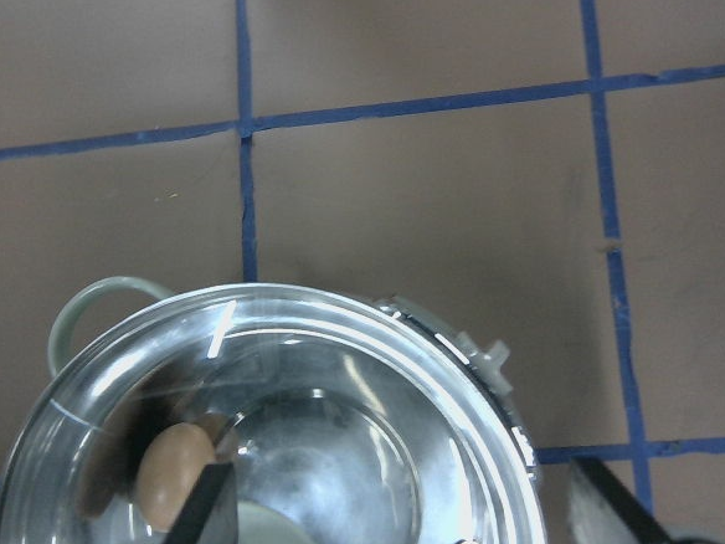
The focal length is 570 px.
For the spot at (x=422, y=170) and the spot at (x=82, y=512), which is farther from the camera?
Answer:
The spot at (x=422, y=170).
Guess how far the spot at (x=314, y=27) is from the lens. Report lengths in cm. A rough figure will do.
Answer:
41 cm.
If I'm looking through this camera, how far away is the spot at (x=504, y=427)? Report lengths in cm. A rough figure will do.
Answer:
25 cm.
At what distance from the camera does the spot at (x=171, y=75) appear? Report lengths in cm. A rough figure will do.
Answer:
42 cm.
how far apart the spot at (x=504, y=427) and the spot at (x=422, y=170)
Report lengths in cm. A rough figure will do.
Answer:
20 cm.
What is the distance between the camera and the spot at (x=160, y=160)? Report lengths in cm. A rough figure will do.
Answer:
41 cm.
